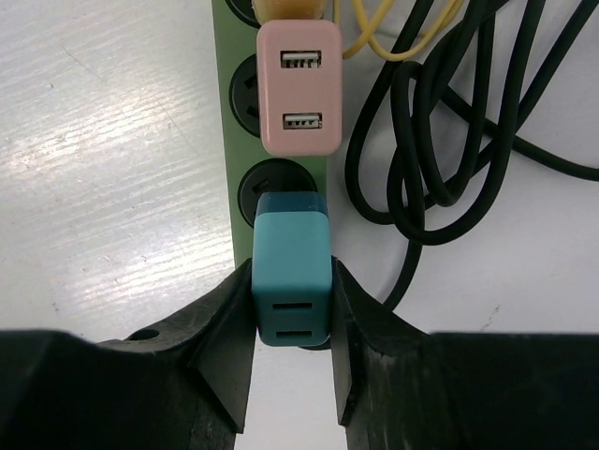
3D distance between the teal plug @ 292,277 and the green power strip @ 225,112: 7.8 cm.
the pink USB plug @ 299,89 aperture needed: 2.6 cm.
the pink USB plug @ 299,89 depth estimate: 11.2 cm.
